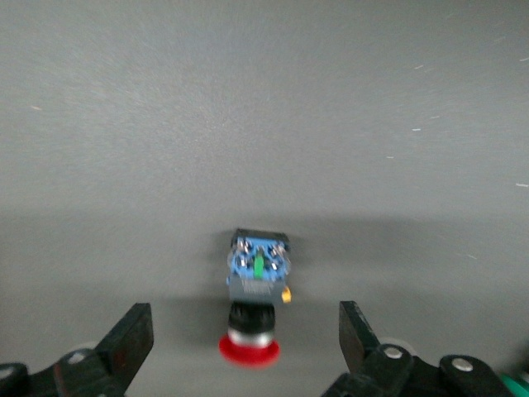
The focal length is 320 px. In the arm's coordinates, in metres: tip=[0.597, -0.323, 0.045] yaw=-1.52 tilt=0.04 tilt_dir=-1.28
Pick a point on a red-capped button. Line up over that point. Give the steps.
Red-capped button: pixel (255, 299)
Going straight down, the gripper lands at: (248, 303)
Gap right in the picture ≈ 0.004 m
Gap up in the picture ≈ 0.003 m
Picture right, in the arm's axes = (cos(yaw), sin(yaw)) = (cos(-1.52), sin(-1.52)) = (0.051, -0.999)
Picture up, in the arm's axes = (-sin(yaw), cos(yaw)) = (0.999, 0.051)
Move = gap right × picture right + gap up × picture up = 0.004 × (0.051, -0.999) + 0.003 × (0.999, 0.051) = (0.003, -0.004) m
New position = tip + move = (0.597, -0.323) + (0.003, -0.004) = (0.600, -0.327) m
Distance to move = √(0.003² + (-0.004)²) = 0.005 m
Lined up to begin with (within 0.02 m)? 0.005 < 0.02, so yes
